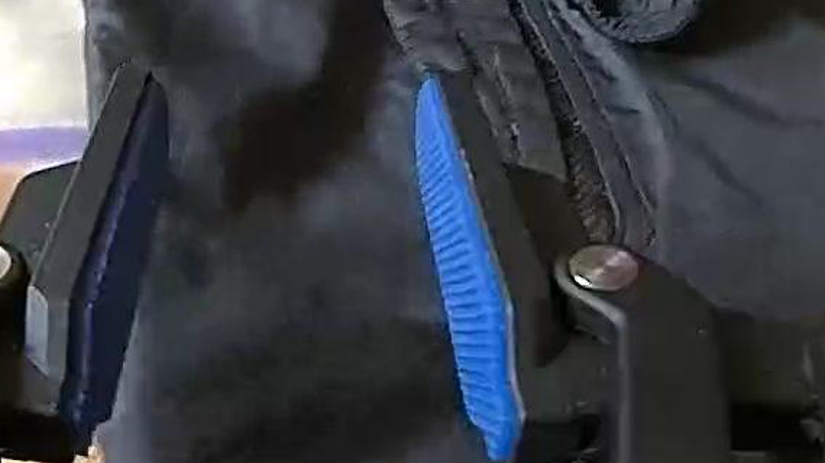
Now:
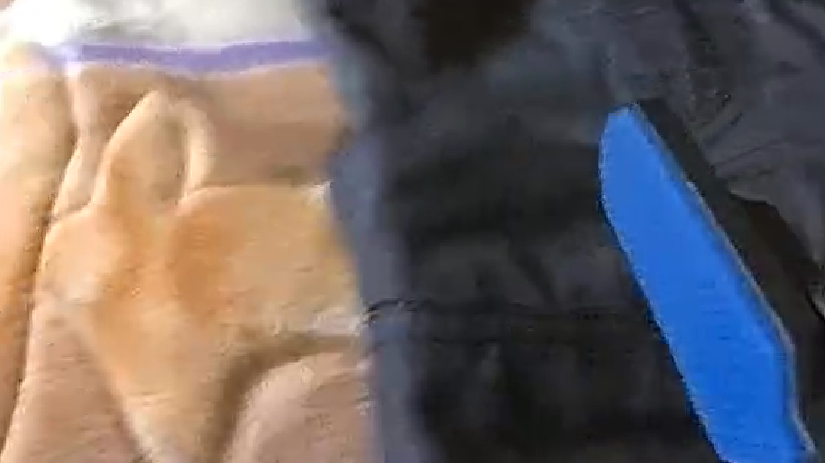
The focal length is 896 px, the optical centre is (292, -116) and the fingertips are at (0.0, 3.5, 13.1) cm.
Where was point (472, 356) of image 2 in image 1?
out of view
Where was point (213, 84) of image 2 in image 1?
out of view
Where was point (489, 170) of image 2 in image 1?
[287, 365]
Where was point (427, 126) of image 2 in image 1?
[216, 298]
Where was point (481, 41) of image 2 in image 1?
[303, 163]
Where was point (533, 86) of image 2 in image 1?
[360, 233]
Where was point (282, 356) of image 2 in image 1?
out of view
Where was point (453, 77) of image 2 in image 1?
[261, 216]
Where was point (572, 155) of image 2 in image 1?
[397, 338]
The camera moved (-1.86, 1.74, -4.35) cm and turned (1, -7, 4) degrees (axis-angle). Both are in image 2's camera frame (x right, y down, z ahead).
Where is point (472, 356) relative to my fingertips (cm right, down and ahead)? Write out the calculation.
Same point in image 1: out of view, so can't triangulate
Depth by eye: about 12.4 cm
Right of the camera: about 2.8 cm
Down from the camera: about 7.4 cm
From the fingertips = (right, down, depth) - fingertips = (2.8, 7.4, 12.4) - (0.0, 3.5, 13.1) = (2.8, 3.9, -0.7) cm
Would the fingertips close on that exact spot? no
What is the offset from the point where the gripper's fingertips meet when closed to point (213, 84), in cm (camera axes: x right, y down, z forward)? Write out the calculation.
Same point in image 1: out of view, so can't triangulate
Depth by eye: about 21.5 cm
Right of the camera = (x - centre x) * depth / focal length = (213 - 292) * 21.5 / 896 = -1.9 cm
Down from the camera = (y - centre y) * depth / focal length = (84 - (-116)) * 21.5 / 896 = 4.8 cm
From the fingertips = (right, down, depth) - fingertips = (-1.9, 4.8, 21.5) - (0.0, 3.5, 13.1) = (-1.9, 1.3, 8.4) cm
Would the fingertips close on that exact spot? no
